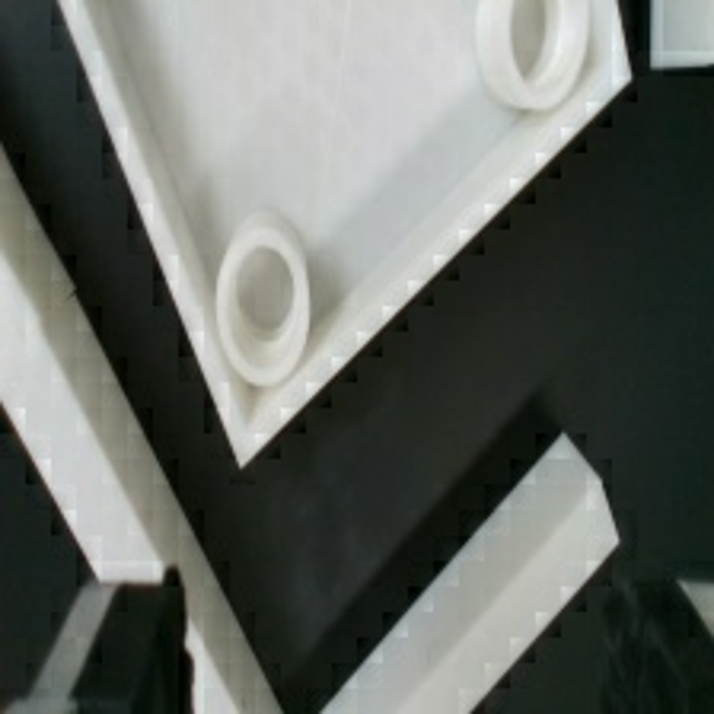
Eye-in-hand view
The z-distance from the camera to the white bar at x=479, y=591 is 217 mm.
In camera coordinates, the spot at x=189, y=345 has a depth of 202 mm.
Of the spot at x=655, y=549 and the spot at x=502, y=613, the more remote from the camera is the spot at x=655, y=549.
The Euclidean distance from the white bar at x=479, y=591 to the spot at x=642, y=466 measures 92 mm.
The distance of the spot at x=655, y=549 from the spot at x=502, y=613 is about 95 mm.
